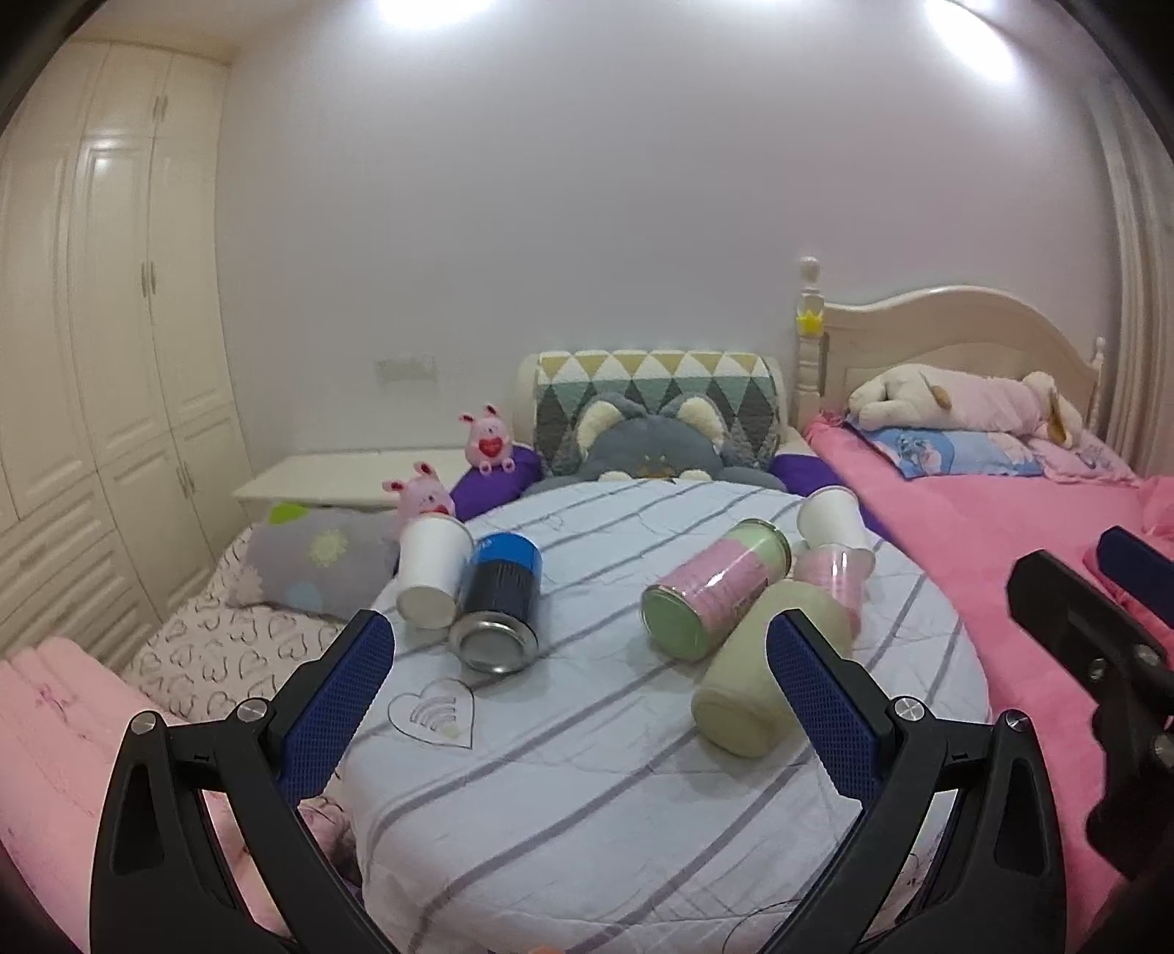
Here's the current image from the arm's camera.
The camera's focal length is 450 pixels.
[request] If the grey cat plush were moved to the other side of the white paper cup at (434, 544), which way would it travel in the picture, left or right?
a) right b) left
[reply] b
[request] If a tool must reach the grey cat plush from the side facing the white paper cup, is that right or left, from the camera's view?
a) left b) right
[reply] a
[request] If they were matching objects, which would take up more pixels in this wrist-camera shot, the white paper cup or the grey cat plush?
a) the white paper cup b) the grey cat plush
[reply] a
